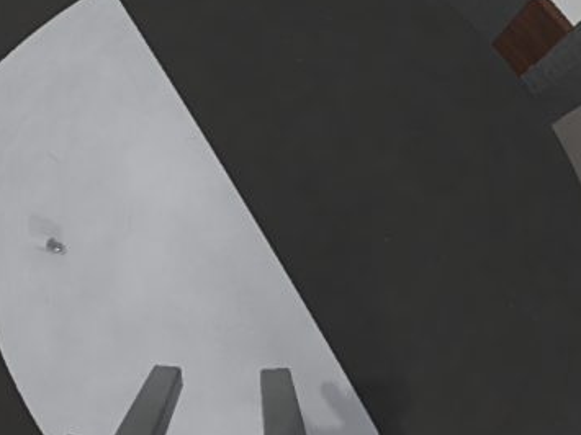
Operator: In three-dimensional space, how far apart are the plug @ (43, 241) and the point at (135, 116), in m?
Robot: About 0.142m
Operator: distance from camera to the plug @ (43, 241), in m?
Robot: About 0.188m
Operator: What's the range from the camera to the point at (172, 180), in m?
Robot: About 0.220m
Operator: Let me know the depth of the point at (391, 38). Answer in m.
Robot: About 0.274m
Operator: From the viewpoint of this shot, is the point at (413, 159) under 0.1m away?
Robot: No
Operator: I'd like the distance from the camera to the point at (135, 116). Answer in m.
Robot: About 0.229m
Operator: I'd like the distance from the camera to the point at (27, 143). Answer in m.
Robot: About 0.216m
